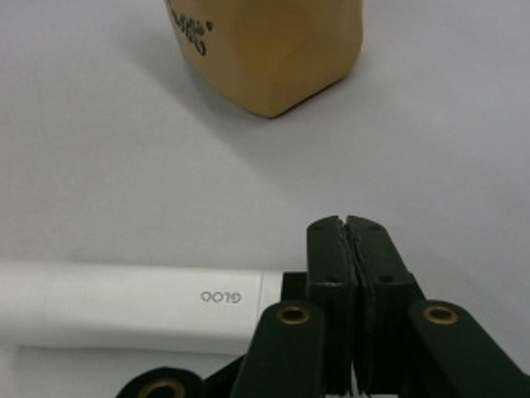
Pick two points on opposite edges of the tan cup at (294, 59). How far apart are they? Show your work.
Actual span ≈ 6.8 cm
Edge pixels: (186, 59), (356, 59)
Span in pixels = 356 - 186 = 170 px
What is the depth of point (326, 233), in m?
0.09
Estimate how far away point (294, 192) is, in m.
0.14
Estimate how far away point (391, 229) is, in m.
0.14
